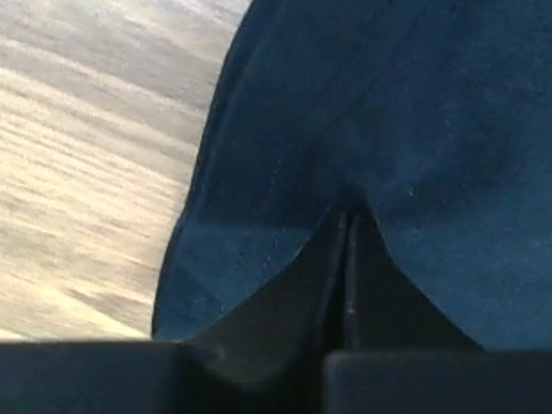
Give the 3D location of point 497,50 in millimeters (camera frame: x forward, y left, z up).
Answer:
(118, -39, 28)

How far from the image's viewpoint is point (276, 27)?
0.124 metres

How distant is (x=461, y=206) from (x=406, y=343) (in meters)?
0.068

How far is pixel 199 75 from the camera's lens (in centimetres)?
13.5

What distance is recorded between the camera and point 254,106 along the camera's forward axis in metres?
0.135

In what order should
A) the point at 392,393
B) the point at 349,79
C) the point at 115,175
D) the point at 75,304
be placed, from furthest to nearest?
the point at 75,304, the point at 115,175, the point at 349,79, the point at 392,393

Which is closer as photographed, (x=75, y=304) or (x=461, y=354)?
(x=461, y=354)

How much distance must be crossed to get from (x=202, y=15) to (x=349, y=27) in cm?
2.7

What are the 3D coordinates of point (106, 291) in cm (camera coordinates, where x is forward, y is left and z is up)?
(18.0, 4.0, -2.0)

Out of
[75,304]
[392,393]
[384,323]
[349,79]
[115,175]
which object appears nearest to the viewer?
[392,393]

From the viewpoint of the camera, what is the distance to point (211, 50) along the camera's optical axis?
0.429 feet

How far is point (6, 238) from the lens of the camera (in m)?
0.172

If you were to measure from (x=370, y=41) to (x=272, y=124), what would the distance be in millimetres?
26

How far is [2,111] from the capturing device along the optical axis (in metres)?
0.148

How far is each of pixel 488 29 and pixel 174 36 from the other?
2.25 inches

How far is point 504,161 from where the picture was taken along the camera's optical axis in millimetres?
133

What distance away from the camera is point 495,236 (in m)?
0.145

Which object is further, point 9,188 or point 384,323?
point 9,188

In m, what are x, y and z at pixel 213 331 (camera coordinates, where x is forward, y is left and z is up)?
(0.087, 0.007, -0.015)

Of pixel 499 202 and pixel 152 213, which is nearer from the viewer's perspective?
pixel 499 202

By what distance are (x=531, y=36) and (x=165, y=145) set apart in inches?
2.98

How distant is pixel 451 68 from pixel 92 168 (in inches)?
3.10

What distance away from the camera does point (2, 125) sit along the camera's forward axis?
150 mm
